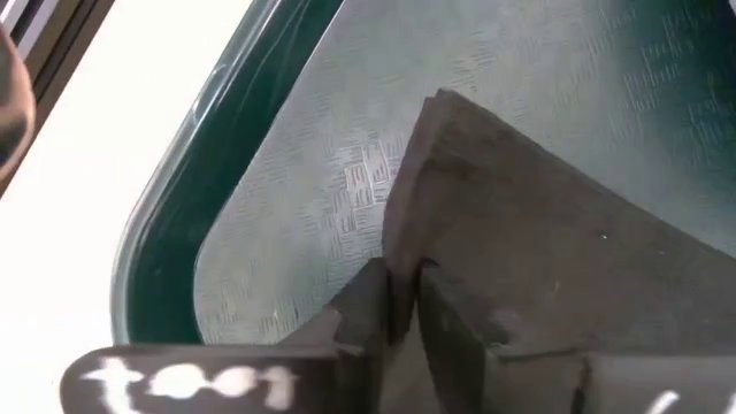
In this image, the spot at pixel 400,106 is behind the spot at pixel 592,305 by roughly 0.9 in.
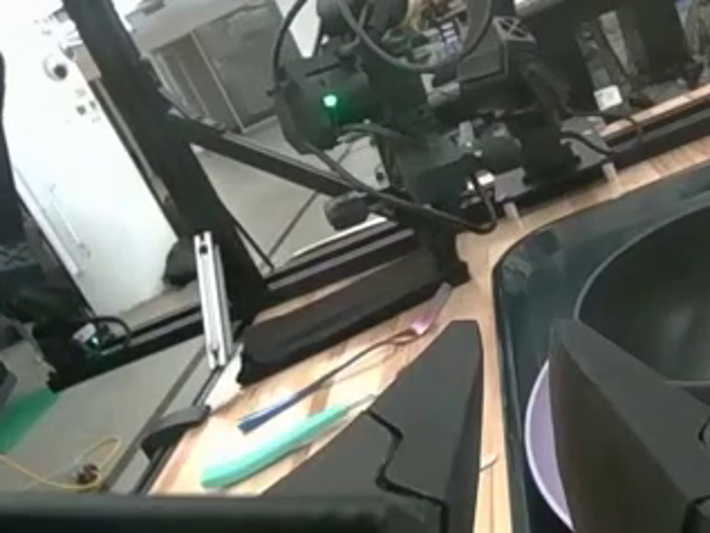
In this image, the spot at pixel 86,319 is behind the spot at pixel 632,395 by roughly 34.1 in.
